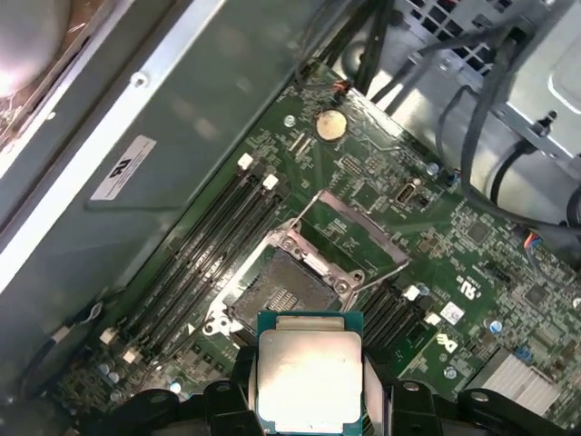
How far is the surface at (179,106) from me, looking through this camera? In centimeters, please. around 13.7 cm
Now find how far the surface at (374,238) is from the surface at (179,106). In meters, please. around 0.157 m
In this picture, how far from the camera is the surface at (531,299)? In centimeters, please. around 24.3 cm
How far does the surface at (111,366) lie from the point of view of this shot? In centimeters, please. around 25.3 cm
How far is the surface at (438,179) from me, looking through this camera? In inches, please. around 9.5 in
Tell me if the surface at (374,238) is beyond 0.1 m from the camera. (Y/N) Y
